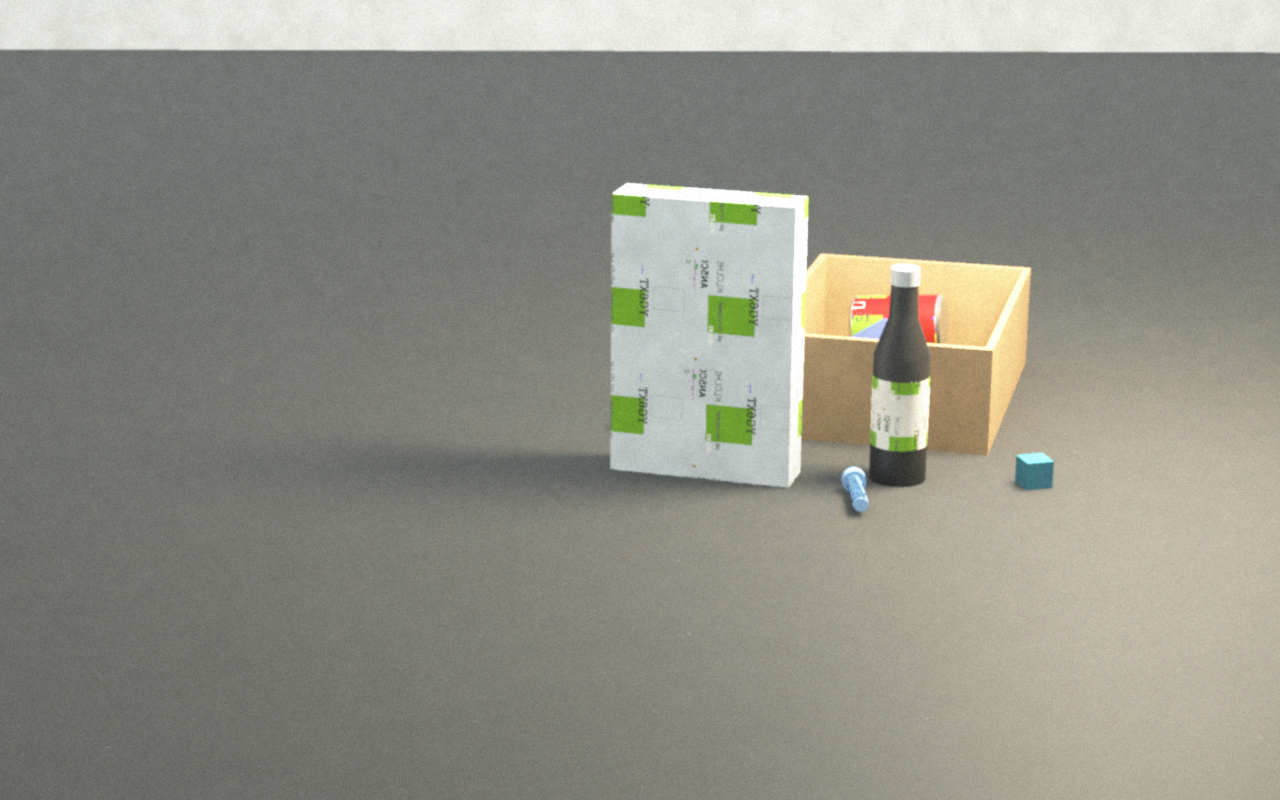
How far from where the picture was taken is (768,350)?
2.644 m

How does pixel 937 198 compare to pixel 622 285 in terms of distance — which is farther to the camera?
pixel 937 198

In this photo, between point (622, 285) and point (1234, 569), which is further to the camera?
point (622, 285)

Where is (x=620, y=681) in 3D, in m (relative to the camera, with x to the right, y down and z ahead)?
(-0.017, 0.242, 2.189)

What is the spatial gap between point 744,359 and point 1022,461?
0.315 metres

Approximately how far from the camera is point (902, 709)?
7.014 ft

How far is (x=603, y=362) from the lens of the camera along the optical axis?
3128 mm

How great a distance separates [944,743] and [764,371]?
66.6 centimetres

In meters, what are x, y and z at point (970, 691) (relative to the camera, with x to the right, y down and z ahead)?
(0.282, 0.249, 2.175)

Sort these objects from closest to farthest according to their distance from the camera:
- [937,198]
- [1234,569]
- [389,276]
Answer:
[1234,569], [389,276], [937,198]

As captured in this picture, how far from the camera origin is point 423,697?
215.3 cm

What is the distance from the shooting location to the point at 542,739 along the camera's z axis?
2075 millimetres

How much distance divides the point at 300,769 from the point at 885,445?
34.65 inches

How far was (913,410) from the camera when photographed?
266.3cm

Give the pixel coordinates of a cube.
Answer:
(1034, 471)

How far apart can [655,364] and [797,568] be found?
1.096 feet

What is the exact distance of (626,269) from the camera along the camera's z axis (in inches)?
104.89

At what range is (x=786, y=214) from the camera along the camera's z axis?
2597 mm

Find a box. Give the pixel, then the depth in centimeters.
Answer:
(707, 333), 265.8 centimeters
